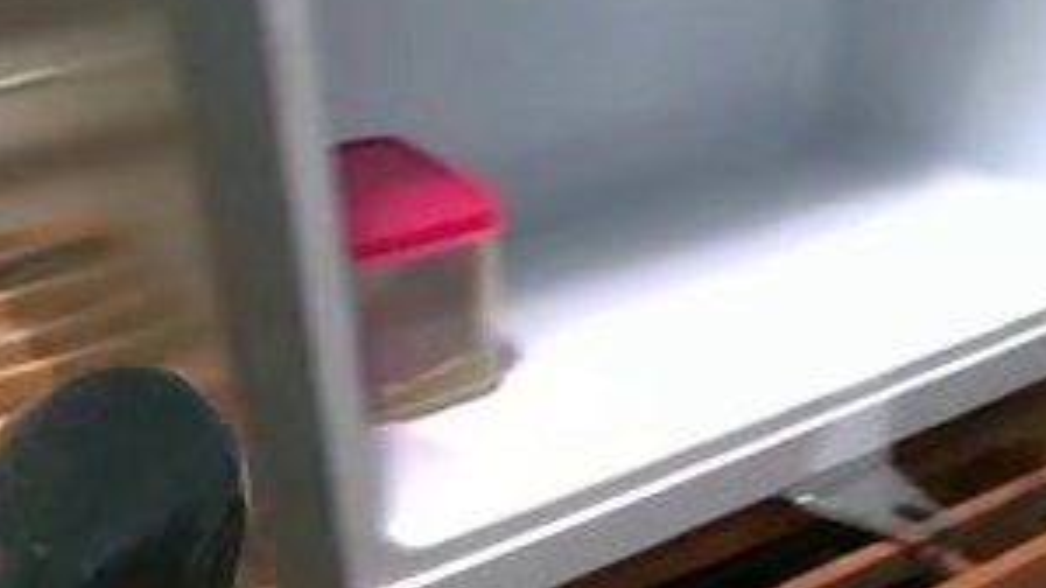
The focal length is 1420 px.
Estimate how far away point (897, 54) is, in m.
0.651
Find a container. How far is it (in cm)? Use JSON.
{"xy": [421, 218], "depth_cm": 46.0}
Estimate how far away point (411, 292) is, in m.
0.459
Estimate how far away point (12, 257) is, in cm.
61.9
